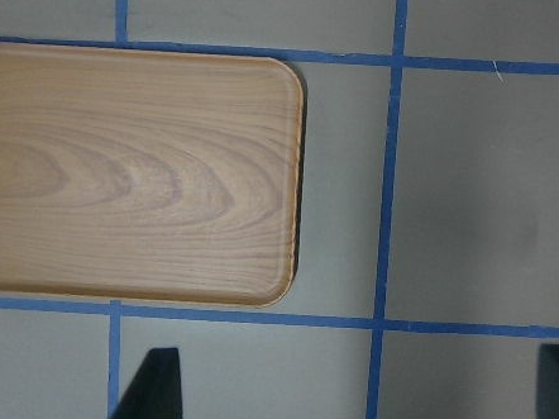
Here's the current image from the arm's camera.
Operator: Compute the distance along the gripper's forward axis from the finger tips to the wooden tray at (130,174). Reply in plain English.
Robot: It's 0.368 m.
Operator: Is the wooden tray at (130,174) to the gripper's left or to its right? Reply in plain English.
Robot: Confirmed: left.
